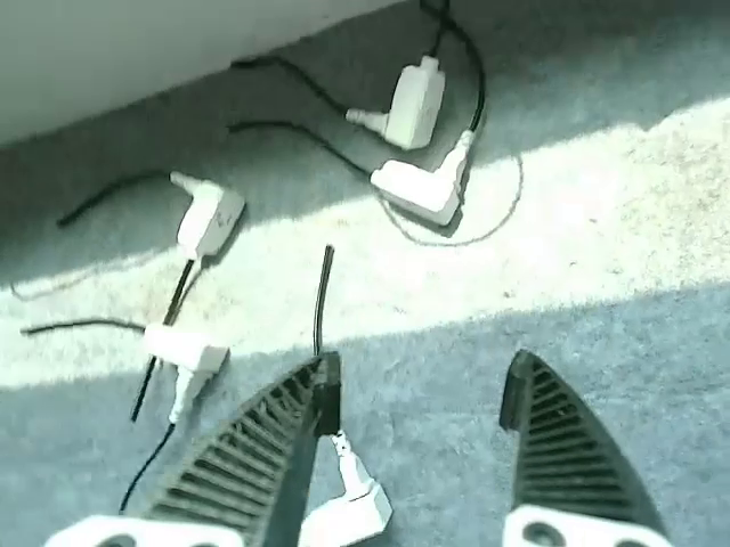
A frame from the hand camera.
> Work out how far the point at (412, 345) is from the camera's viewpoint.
It's roughly 13.0 in from the lens.
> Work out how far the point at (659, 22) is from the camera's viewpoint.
It's roughly 12.9 in from the lens.
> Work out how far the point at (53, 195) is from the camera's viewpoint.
It's roughly 18.1 in from the lens.
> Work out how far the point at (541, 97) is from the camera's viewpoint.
It's roughly 13.5 in from the lens.
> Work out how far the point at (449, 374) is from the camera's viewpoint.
It's roughly 12.6 in from the lens.
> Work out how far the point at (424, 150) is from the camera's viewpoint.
It's roughly 14.1 in from the lens.
